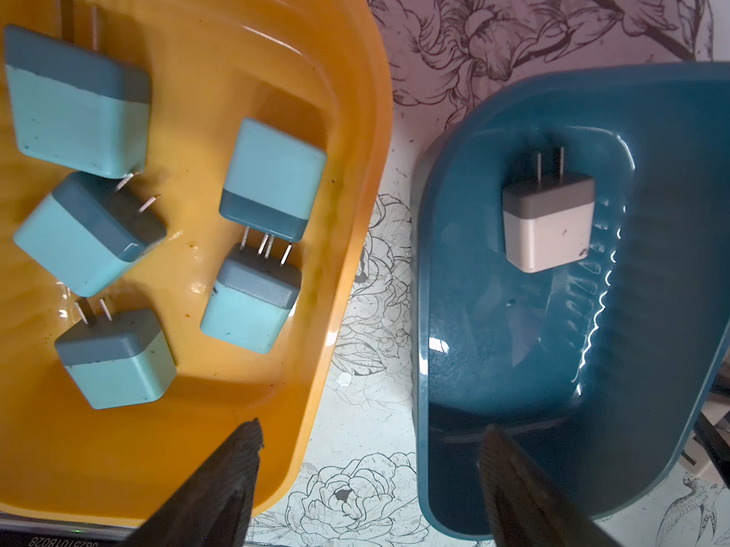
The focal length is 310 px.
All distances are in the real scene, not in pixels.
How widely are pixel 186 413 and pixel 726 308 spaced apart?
31.7cm

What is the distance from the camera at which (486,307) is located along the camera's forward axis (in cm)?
21.1

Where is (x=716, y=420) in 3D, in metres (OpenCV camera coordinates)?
(0.282, 0.110, 0.237)

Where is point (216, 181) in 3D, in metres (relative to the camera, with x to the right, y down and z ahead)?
(-0.080, -0.047, 0.168)

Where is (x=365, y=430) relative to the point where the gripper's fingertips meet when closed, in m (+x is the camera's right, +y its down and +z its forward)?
(-0.003, 0.067, 0.149)

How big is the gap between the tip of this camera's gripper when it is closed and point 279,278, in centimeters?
9.6

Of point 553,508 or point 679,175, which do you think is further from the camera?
point 679,175

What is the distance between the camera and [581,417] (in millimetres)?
239

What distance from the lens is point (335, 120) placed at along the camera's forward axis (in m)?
0.161

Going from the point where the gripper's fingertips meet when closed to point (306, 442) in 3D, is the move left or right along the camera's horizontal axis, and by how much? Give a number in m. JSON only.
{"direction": "left", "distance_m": 0.032}

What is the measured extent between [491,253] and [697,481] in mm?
359

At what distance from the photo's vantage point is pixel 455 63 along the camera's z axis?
15.7 cm

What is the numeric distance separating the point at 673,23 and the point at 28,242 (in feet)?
1.120

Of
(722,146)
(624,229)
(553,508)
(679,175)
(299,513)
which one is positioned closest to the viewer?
(553,508)

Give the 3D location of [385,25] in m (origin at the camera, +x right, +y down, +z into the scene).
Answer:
(0.011, -0.115, 0.149)

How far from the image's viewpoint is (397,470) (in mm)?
265

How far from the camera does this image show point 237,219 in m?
0.149

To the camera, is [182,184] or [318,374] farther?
[182,184]

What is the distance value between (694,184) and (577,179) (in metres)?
0.061

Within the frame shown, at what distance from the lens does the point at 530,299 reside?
0.212m

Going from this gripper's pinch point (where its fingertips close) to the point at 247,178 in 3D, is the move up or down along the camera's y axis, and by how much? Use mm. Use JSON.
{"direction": "up", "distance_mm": 90}

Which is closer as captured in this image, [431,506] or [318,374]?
[318,374]

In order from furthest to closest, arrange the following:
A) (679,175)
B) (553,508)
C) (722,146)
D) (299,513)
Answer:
(299,513) > (679,175) > (722,146) > (553,508)

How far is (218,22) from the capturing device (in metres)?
0.143

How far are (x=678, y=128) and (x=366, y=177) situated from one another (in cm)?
16.8

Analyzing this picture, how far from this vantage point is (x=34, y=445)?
6.58 inches
